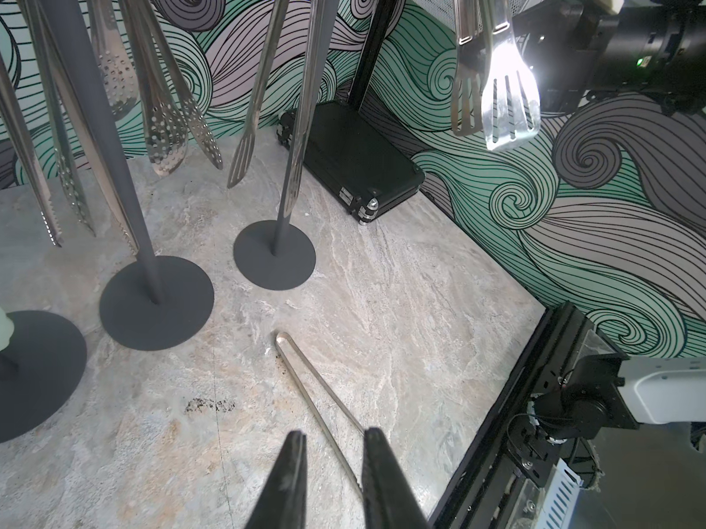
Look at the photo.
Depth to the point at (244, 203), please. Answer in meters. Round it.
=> Around 0.55 m.
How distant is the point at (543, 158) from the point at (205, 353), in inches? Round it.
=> I'd say 28 in.
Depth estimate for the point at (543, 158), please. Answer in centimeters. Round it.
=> Estimated at 64 cm.
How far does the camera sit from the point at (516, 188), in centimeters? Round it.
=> I'd estimate 70 cm.
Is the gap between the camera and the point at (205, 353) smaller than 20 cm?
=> nope
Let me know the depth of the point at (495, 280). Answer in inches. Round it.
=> Approximately 26 in.
